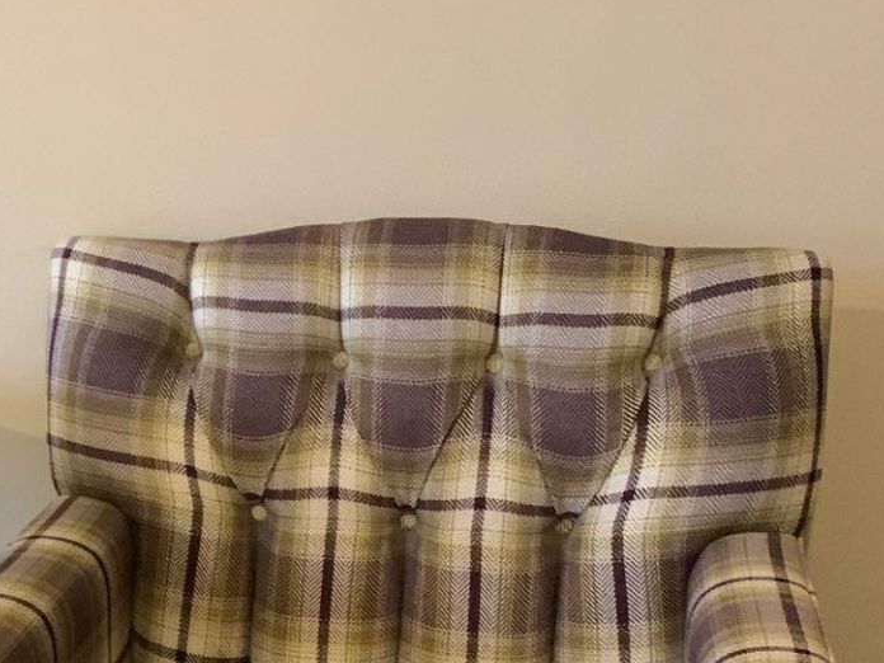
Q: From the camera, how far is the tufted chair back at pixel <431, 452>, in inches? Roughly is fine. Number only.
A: 78
